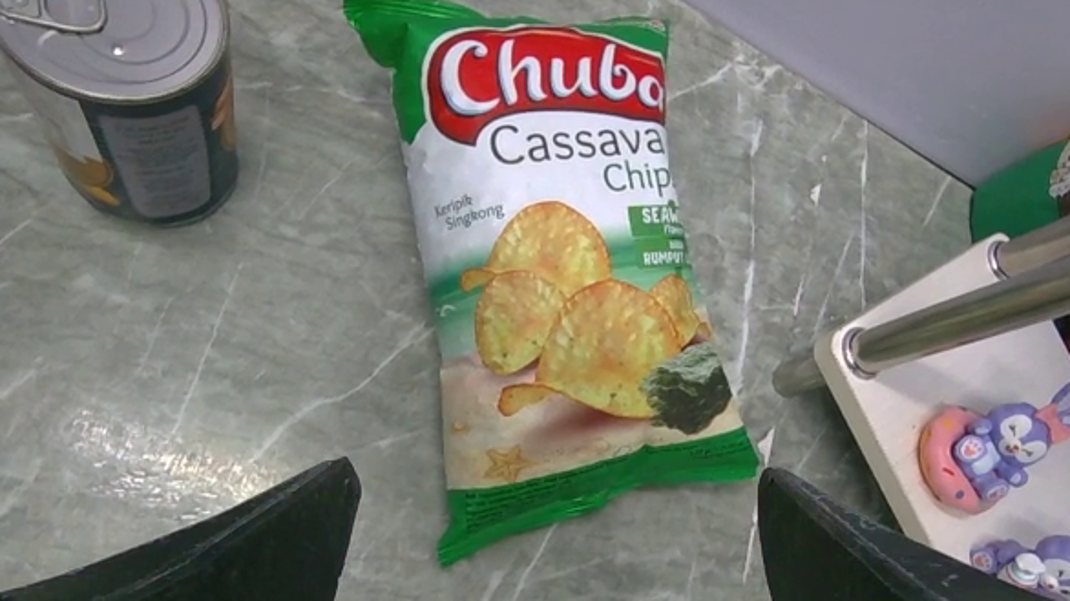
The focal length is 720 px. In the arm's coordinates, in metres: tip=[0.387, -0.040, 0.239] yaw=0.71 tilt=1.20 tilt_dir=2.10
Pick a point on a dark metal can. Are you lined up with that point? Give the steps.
Dark metal can: at (112, 37)
Going straight down, the gripper lands at: (372, 543)
Gap right in the image ~ -0.121 m
Gap up in the image ~ 0.160 m
Image right, in the arm's axes = (cos(yaw), sin(yaw)) = (cos(0.71), sin(0.71)) = (0.758, 0.652)
Image up, in the arm's axes = (-sin(yaw), cos(yaw)) = (-0.652, 0.758)
Move = gap right * image right + gap up * image up = -0.121 * (0.758, 0.652) + 0.160 * (-0.652, 0.758) = (-0.196, 0.042) m
New position = tip + move = (0.387, -0.040) + (-0.196, 0.042) = (0.191, 0.002) m
Distance to move = sqrt((-0.196)**2 + 0.042**2) = 0.200 m
Lined up (within 0.02 m)? 0.200 >= 0.02, so no
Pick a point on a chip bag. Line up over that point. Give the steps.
Chip bag: at (587, 390)
Going straight down, the gripper lands at: (372, 543)
Gap right in the image ~ 0.077 m
Gap up in the image ~ 0.068 m
Image right, in the arm's axes = (cos(yaw), sin(yaw)) = (cos(0.71), sin(0.71)) = (0.758, 0.652)
Image up, in the arm's axes = (-sin(yaw), cos(yaw)) = (-0.652, 0.758)
Move = gap right * image right + gap up * image up = 0.077 * (0.758, 0.652) + 0.068 * (-0.652, 0.758) = (0.014, 0.102) m
New position = tip + move = (0.387, -0.040) + (0.014, 0.102) = (0.401, 0.062) m
Distance to move = sqrt(0.014**2 + 0.102**2) = 0.103 m
Lined up before moving (within 0.02 m)? 0.103 >= 0.02, so no
